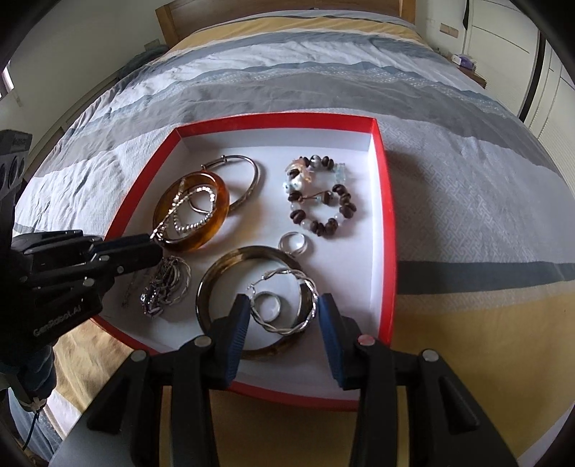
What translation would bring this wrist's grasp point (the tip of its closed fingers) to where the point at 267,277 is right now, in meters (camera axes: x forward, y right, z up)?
(0.011, -0.012, 0.014)

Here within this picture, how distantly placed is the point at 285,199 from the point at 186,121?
21.1cm

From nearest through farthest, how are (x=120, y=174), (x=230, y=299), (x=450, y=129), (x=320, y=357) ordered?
(x=320, y=357) < (x=230, y=299) < (x=450, y=129) < (x=120, y=174)

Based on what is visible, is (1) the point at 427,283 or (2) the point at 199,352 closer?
(2) the point at 199,352

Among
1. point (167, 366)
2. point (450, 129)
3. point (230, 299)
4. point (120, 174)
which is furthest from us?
point (120, 174)

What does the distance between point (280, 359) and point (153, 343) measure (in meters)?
0.09

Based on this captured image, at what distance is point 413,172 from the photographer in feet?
0.54

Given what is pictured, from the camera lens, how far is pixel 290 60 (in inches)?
14.33

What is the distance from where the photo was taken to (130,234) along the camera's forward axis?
0.524 feet

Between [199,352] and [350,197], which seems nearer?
[199,352]

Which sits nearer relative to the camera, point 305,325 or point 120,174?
point 305,325

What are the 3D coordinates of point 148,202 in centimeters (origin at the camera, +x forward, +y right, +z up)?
(17.8, -12.8, 3.8)

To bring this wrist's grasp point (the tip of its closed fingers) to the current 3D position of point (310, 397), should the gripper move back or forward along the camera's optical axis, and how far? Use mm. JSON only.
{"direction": "back", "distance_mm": 45}

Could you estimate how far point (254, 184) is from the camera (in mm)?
179

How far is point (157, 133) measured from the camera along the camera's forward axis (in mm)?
252

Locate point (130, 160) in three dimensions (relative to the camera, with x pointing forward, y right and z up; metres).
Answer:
(0.237, -0.213, 0.113)

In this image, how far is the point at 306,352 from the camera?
0.12 metres

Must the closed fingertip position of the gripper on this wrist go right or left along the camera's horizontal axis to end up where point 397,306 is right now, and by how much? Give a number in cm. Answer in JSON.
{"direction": "right", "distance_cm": 6.8}

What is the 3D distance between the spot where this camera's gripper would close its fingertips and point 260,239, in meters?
0.05

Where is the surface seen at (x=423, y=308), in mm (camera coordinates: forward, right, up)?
(115, 87, -42)

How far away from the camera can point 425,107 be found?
0.22 metres

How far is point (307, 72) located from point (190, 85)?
241 mm

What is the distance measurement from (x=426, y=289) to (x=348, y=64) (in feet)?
1.46

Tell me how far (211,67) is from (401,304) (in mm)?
633

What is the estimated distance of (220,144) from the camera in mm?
207

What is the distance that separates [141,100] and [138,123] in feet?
0.74

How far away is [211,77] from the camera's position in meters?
0.36
